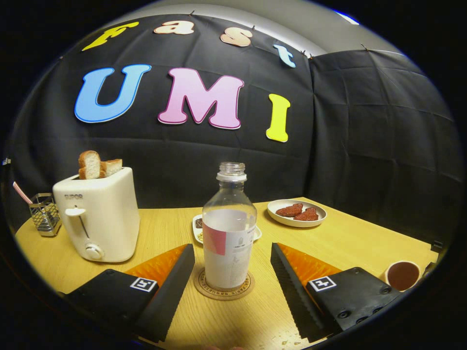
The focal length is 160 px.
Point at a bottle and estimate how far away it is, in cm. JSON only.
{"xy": [228, 228], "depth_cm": 14.4}
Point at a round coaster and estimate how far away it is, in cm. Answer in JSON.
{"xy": [224, 295], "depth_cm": 15.5}
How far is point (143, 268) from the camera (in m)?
0.085
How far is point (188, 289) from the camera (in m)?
0.161
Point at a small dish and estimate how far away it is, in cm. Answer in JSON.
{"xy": [198, 231], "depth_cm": 34.5}
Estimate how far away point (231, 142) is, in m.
0.641
